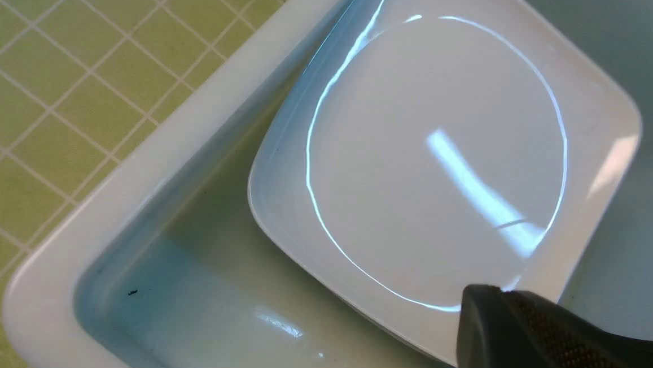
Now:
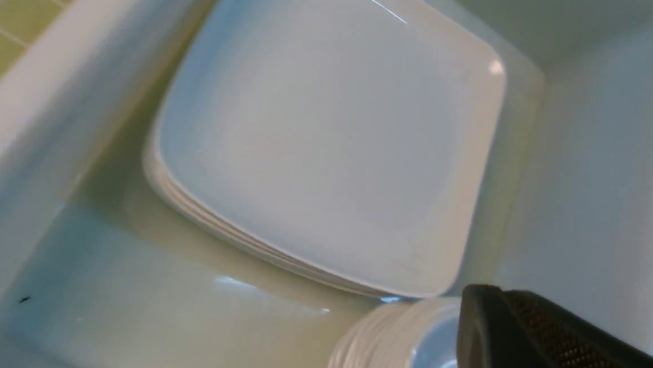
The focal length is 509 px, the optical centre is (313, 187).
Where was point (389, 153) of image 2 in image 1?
[475, 226]
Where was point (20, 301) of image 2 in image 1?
[129, 293]
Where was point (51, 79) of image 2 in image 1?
[234, 108]
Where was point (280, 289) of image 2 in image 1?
[352, 332]
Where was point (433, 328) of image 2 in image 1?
out of view
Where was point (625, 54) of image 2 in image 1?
out of view
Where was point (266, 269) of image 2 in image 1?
[342, 310]
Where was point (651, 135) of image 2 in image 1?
out of view
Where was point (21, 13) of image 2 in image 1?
[173, 36]
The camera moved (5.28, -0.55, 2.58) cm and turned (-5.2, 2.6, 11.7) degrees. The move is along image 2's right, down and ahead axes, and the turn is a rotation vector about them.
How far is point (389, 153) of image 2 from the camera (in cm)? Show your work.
Match in image 1: (475, 226)
Lens distortion: small
Without the rotation = (475, 226) rotated by (5.2, -2.6, -11.7) degrees = (450, 149)
Parallax in x = 450 - 389 = 61 px
Pixels from centre = 450 - 313 = 137 px
Depth = (focal length * move right - pixels from centre * move ahead) / parallax = (509 * 5.28 - 137 * 2.58) / 61 = (2687.52 - 353.46) / 61 = 2334.06 / 61 = 38.3 cm
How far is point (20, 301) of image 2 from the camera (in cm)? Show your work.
Match in image 1: (129, 293)
Lens distortion: small
Without the rotation = (129, 293) rotated by (5.2, -2.6, -11.7) degrees = (127, 284)
Parallax in x = 127 - 20 = 107 px
Pixels from centre = 127 - 313 = -186 px
Depth = (focal length * move right - pixels from centre * move ahead) / parallax = (509 * 5.28 - (-186) * 2.58) / 107 = (2687.52 - (-479.88)) / 107 = 3167.4 / 107 = 29.6 cm
